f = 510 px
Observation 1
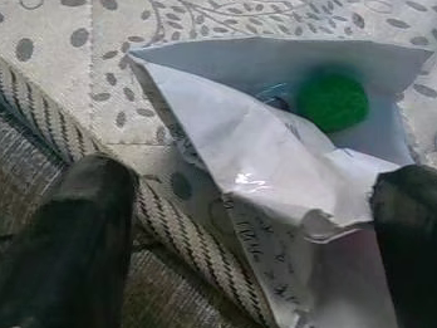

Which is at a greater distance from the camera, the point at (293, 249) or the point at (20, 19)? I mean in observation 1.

point at (20, 19)

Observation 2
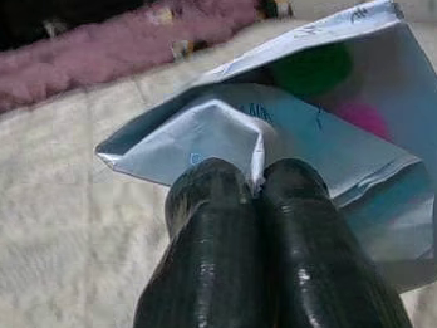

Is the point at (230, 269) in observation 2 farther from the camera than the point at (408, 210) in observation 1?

no

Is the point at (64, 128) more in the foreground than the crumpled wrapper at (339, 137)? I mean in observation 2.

no

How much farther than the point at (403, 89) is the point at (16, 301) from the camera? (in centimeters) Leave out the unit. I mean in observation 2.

25.8

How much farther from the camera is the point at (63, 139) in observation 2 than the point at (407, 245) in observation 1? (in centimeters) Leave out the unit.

59.9

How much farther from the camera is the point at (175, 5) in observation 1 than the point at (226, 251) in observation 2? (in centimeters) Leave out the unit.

10.4

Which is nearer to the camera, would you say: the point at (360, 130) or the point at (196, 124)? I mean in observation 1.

point at (196, 124)

